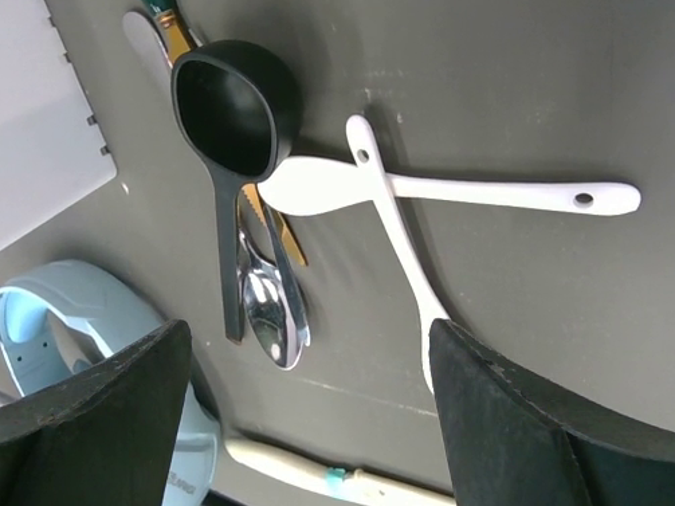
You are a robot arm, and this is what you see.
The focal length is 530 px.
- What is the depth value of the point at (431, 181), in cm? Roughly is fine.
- 18 cm
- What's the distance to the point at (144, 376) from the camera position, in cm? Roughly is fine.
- 11 cm
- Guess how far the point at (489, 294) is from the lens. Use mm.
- 196 mm
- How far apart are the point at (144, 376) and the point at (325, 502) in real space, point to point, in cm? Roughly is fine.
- 30 cm
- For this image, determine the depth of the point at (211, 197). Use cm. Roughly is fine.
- 25 cm
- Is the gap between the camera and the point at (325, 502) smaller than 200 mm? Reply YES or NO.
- NO
